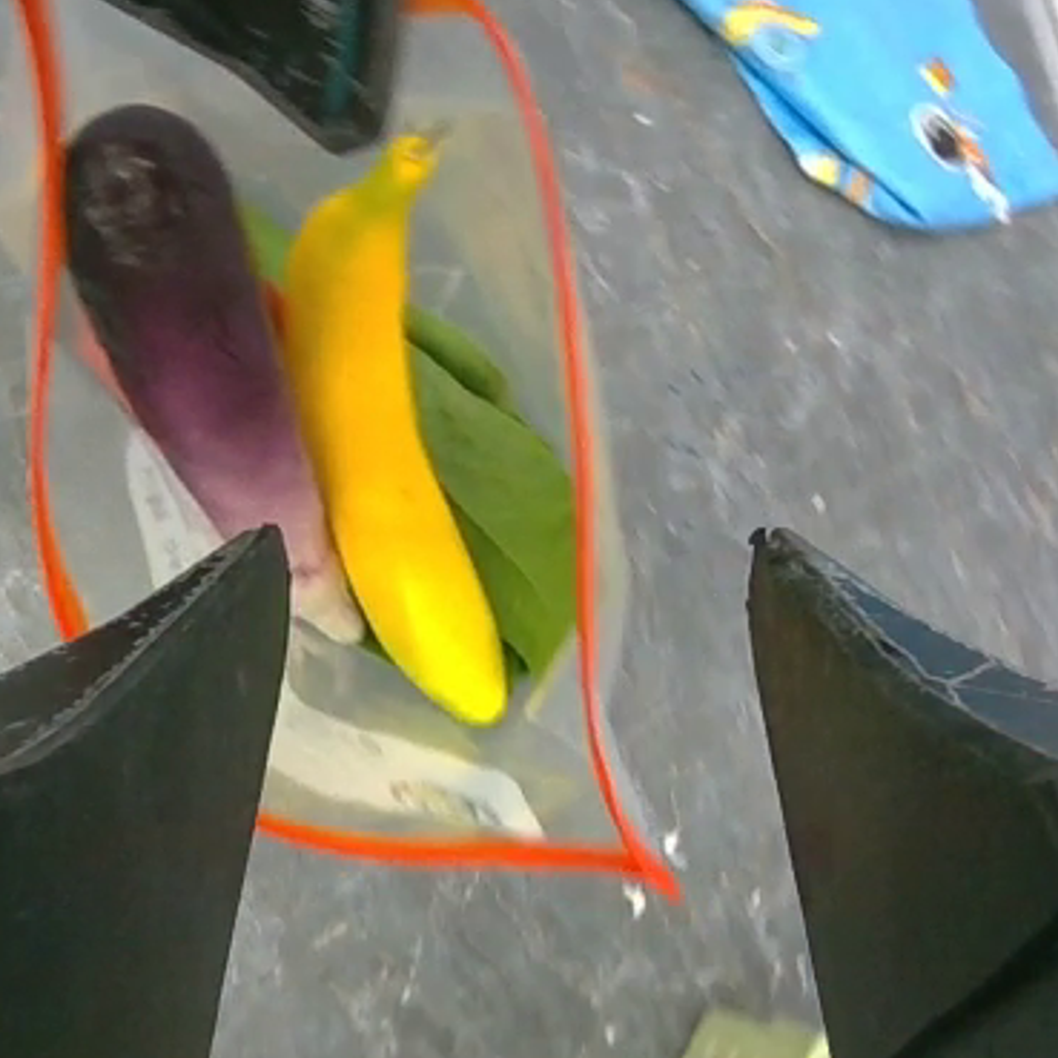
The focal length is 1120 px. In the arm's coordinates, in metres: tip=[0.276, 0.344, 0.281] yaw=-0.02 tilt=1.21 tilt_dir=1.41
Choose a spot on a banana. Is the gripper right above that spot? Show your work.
Banana: pixel (365, 442)
Going straight down, the gripper lands at: (244, 674)
Offset right in the picture: about 0.017 m
Offset up in the picture: about 0.059 m
Picture right, in the arm's axes = (cos(yaw), sin(yaw)) = (cos(-0.02), sin(-0.02)) = (1.000, -0.020)
Picture up, in the arm's axes = (-sin(yaw), cos(yaw)) = (0.020, 1.000)
Move = offset right * picture right + offset up * picture up = 0.017 * (1.000, -0.020) + 0.059 * (0.020, 1.000) = (0.018, 0.059) m
New position = tip + move = (0.276, 0.344) + (0.018, 0.059) = (0.294, 0.403) m
Distance to move = sqrt(0.018^2 + 0.059^2) = 0.062 m
Lined up (within 0.02 m)? 0.062 >= 0.02, so no
